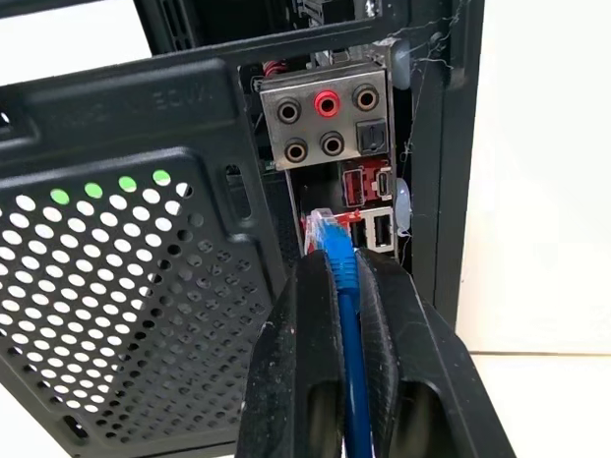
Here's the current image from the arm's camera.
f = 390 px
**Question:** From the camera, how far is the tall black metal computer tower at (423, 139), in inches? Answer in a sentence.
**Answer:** The camera is separated from the tall black metal computer tower at (423, 139) by 4.6 inches.

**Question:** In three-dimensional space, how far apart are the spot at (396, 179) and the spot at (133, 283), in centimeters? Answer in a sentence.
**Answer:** As the crow flies, the spot at (396, 179) to the spot at (133, 283) is 9.6 centimeters.

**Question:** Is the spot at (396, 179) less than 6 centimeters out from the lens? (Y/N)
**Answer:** N

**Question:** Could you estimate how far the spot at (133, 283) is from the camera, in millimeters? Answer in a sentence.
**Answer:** From the lens, the spot at (133, 283) is about 134 millimeters away.

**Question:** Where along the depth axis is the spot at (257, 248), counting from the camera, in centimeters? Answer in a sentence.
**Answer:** Along the camera's viewing axis, the spot at (257, 248) is 13.1 centimeters out.

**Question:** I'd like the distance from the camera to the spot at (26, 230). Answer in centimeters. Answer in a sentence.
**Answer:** In this image, the depth of the spot at (26, 230) is roughly 11.8 centimeters.

